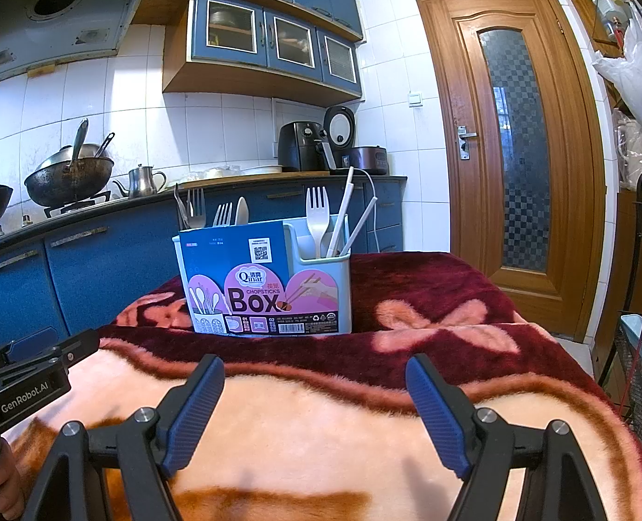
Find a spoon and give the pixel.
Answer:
(241, 212)

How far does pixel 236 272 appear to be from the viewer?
0.876ft

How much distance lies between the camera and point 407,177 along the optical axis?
151.8 cm

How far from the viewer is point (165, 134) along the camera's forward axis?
1.035 m

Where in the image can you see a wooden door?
[512,146]

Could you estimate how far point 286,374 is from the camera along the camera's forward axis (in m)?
0.213

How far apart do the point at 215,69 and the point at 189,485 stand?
127.0 cm

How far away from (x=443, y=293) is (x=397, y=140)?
139.0 cm

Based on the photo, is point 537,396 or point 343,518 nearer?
point 343,518

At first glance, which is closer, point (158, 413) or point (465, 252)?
point (158, 413)

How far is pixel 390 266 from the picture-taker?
0.485m

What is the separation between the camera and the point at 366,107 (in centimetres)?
155.5

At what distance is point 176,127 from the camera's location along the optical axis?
3.488 ft

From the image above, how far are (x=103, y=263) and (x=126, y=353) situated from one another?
43.3 cm

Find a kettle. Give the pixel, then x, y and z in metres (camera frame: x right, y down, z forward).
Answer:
(143, 180), at (-0.680, -0.323, 0.913)

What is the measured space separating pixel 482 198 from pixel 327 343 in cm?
132.8

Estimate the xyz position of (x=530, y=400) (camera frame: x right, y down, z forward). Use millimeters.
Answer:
(148, 93, 140)

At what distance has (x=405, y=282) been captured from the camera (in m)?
0.404

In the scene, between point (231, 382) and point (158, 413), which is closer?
point (158, 413)

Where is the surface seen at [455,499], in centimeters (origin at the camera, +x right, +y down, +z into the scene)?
(6.7, 11.4, 8.9)
